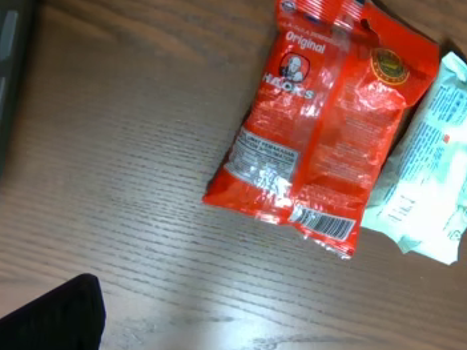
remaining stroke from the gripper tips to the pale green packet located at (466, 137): 187 mm
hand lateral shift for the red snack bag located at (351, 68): Right by 41 mm
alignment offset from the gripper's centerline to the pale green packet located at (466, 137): Right by 120 mm; down by 47 mm
